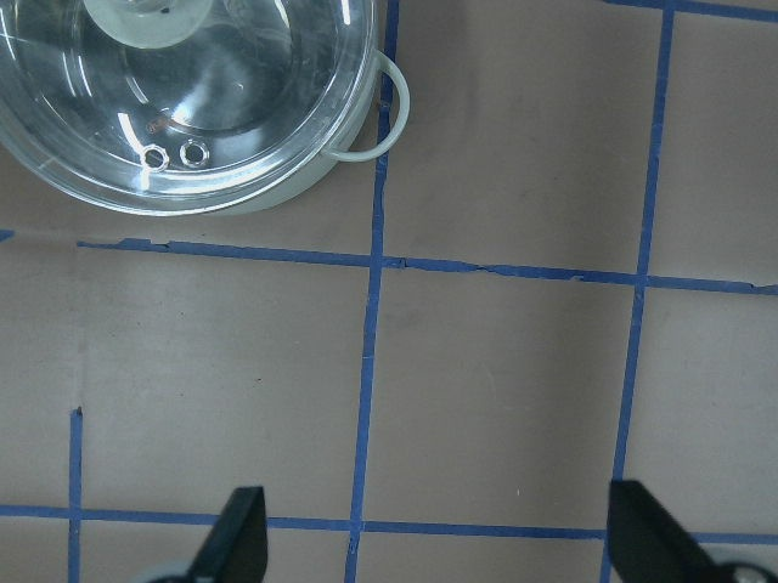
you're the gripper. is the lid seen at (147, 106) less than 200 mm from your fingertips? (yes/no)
No.
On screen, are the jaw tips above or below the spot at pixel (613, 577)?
Above.
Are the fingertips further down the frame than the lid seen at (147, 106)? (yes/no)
Yes.
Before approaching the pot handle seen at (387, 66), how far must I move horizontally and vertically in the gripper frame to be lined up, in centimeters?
1.5 cm to the left, 17.9 cm up.
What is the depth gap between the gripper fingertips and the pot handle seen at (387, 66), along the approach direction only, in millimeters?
Approx. 225 mm.
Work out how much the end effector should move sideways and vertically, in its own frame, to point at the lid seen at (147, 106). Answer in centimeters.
19.5 cm to the left, 16.6 cm up.
